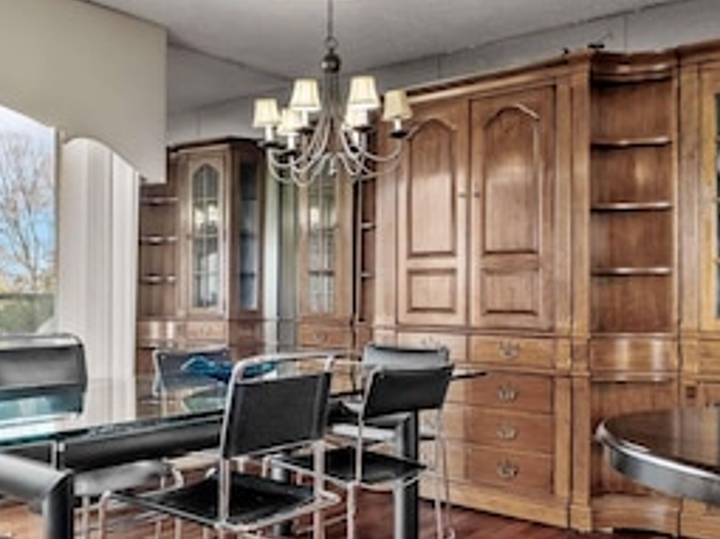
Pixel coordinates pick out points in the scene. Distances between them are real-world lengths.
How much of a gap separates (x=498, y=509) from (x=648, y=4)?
2.56 meters

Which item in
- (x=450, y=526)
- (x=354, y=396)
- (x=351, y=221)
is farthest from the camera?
(x=351, y=221)

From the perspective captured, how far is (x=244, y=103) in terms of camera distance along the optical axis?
627cm

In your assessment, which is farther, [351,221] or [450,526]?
[351,221]

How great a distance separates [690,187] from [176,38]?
2646mm

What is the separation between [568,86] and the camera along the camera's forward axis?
419cm

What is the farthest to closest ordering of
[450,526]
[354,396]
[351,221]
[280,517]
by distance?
[351,221], [450,526], [354,396], [280,517]

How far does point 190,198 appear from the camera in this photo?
590 centimetres

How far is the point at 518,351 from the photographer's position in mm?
4248

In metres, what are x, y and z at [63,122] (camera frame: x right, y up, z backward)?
(-1.38, 0.68, -3.82)

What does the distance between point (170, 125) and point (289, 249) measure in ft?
5.61

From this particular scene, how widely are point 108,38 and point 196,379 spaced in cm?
192

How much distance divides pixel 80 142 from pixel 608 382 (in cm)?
286

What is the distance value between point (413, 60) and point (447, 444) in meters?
2.33

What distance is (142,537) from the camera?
3.60 m

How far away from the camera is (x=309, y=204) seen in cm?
539

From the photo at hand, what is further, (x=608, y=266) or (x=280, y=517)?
(x=608, y=266)

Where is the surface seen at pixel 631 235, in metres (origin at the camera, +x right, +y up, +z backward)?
(1.23, 0.15, -4.26)

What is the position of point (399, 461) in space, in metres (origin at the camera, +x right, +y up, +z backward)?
(0.13, -0.70, -3.14)

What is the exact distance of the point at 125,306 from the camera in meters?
4.43

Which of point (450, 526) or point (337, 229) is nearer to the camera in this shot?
point (450, 526)

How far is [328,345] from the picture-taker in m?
5.24

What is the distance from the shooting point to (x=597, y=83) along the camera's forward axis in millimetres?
4241
